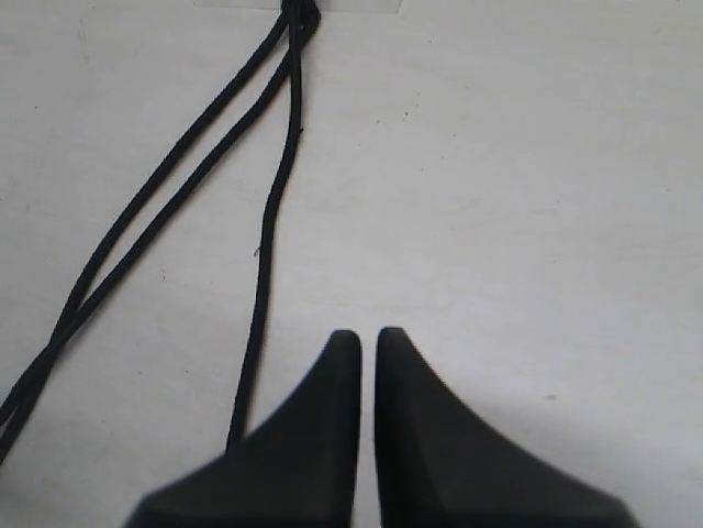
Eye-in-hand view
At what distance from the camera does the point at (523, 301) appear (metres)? around 0.251 metres
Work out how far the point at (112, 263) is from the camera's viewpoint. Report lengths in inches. around 12.6 inches
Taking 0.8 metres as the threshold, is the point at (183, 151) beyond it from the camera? no
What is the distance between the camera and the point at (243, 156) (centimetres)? around 31.9 centimetres
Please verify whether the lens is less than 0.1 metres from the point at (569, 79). no
